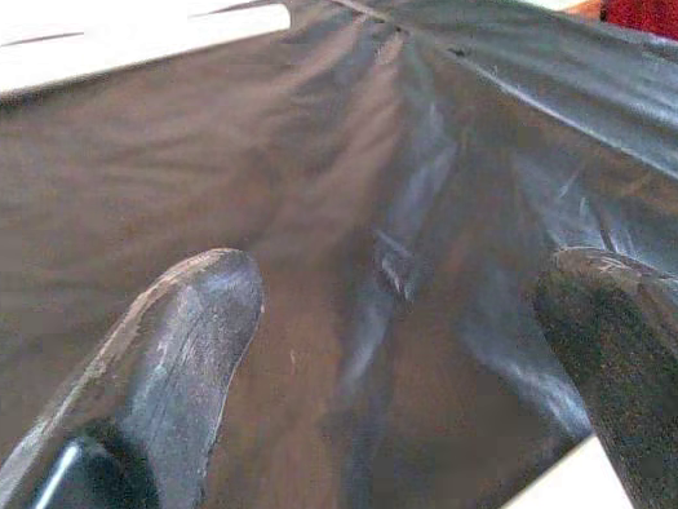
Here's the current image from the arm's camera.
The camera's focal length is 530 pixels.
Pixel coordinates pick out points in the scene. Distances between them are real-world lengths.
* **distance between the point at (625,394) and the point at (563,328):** 19 mm
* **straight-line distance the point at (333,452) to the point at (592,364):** 120 mm
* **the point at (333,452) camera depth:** 182 mm
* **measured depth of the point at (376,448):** 182 mm
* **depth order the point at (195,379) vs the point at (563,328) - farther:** the point at (563,328)
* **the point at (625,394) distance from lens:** 74 mm
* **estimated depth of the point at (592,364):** 82 mm
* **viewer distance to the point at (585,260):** 85 mm
